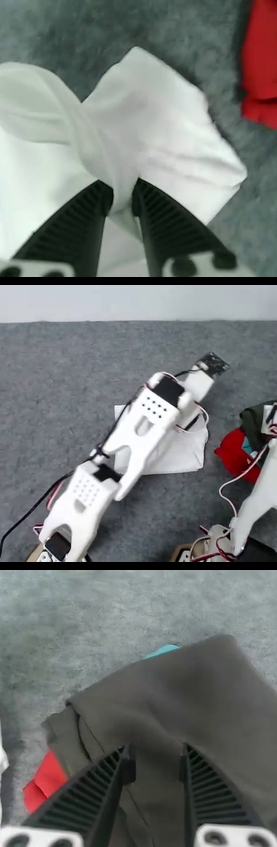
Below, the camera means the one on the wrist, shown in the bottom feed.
Q: depth check: point (207,585) vs the dark shirt at pixel (212,720), which is farther
A: Point (207,585).
Q: How much further from the camera does point (160,694) appear to be than point (255,824) (inches)? Don't use digits.
A: Five inches.
Q: Is point (36,662) farther from the camera than point (269,807), or is it the other way around?
A: Point (36,662).
Q: From where this photo was taken, how far away is point (270,781) (inches)? Don't use digits.
A: Seven inches.
Q: How long would a straight line from point (255,824) to the dark shirt at pixel (212,720) be (inches)? Don't use digits.
A: Five inches.
Q: What's the straight distance from point (269,807) over to point (36,662) (inches)? Don't use digits.
A: Nine inches.
Q: Estimate the real-world distance between point (160,694) and point (168,669). In inches, please. Don't use digits.
A: One inch.
Q: camera to point (168,669) distance pls
In inches, please. Don't use digits.
A: Eight inches.
